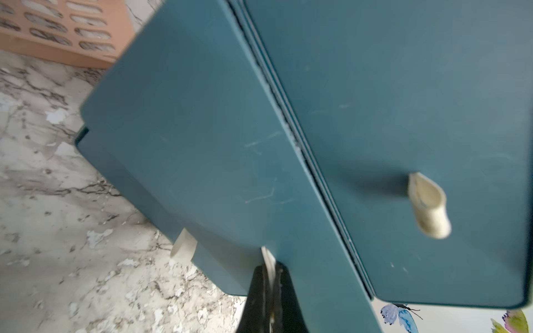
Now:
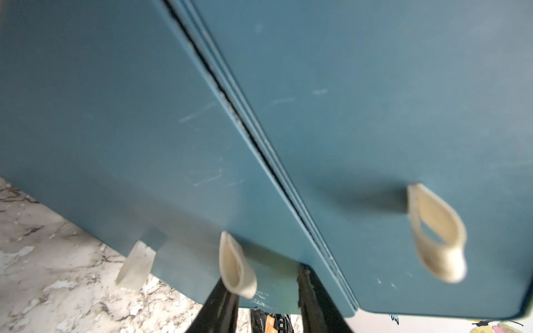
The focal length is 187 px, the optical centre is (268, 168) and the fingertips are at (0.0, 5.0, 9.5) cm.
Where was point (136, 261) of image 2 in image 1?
[185, 240]
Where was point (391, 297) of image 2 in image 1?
[403, 282]
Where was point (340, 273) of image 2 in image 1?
[358, 256]
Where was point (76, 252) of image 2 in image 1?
[139, 237]
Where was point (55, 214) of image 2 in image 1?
[128, 205]
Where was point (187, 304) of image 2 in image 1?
[218, 295]
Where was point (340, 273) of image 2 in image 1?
[357, 256]
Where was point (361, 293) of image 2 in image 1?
[376, 277]
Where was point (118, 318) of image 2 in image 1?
[166, 297]
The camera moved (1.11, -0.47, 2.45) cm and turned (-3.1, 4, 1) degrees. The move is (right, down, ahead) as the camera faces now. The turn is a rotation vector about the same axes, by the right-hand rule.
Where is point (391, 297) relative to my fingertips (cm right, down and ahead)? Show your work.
In image 1: (403, 282)
Lens distortion: small
Corrected for the turn = (403, 282) rotated by (3.1, -4, -1) degrees = (382, 262)
Disparity in y = 262 - 297 = -35 px
Pixels from centre = 262 - 168 = 94 px
Depth = (focal length × move down - pixels from centre × move ahead) / disparity = (187 × (-0.47) - 94 × 2.45) / (-35) = (-87.89 - 230.3) / (-35) = -318.19 / (-35) = 9.1 cm
Right of the camera ≈ 6.0 cm
Down from the camera ≈ 5.8 cm
Offset = (right, down, depth) - fingertips = (6.0, 5.8, 9.1) - (0.0, 5.0, 9.5) = (6.0, 0.8, -0.4) cm
Is that point where the fingertips would close? no
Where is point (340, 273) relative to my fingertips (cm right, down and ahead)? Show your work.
In image 1: (358, 256)
Lens distortion: small
Corrected for the turn = (358, 256) rotated by (3.1, -4, -1) degrees = (342, 240)
Disparity in y = 240 - 273 = -33 px
Pixels from centre = 240 - 168 = 72 px
Depth = (focal length × move down - pixels from centre × move ahead) / disparity = (187 × (-0.47) - 72 × 2.45) / (-33) = (-87.89 - 176.4) / (-33) = -264.29 / (-33) = 8.0 cm
Right of the camera ≈ 3.1 cm
Down from the camera ≈ 4.2 cm
Offset = (right, down, depth) - fingertips = (3.1, 4.2, 8.0) - (0.0, 5.0, 9.5) = (3.1, -0.8, -1.5) cm
Is that point where the fingertips would close? maybe
